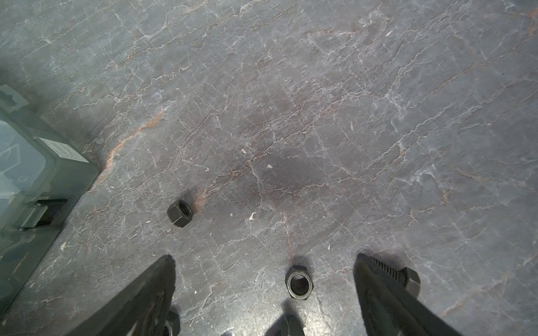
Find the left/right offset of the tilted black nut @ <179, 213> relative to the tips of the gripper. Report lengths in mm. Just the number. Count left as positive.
72

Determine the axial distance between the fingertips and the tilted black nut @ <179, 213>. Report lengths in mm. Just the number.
67

